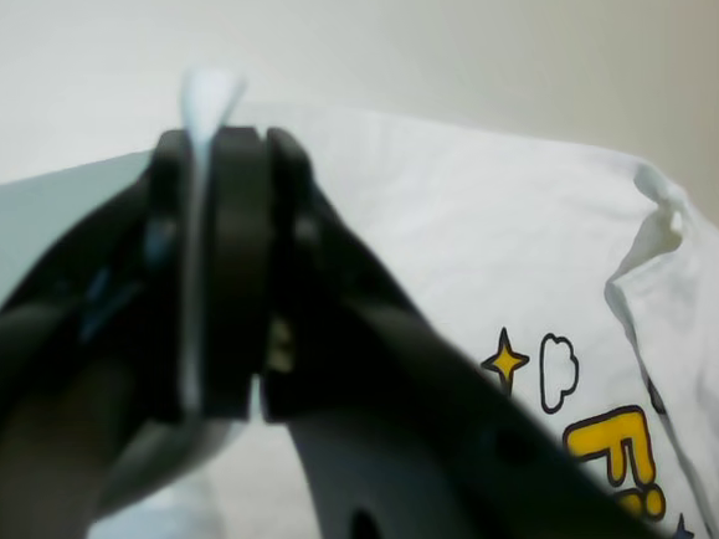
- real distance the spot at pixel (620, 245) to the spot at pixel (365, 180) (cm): 17.2
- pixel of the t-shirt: (539, 240)
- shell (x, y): not in the image
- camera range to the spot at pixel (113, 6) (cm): 22.8
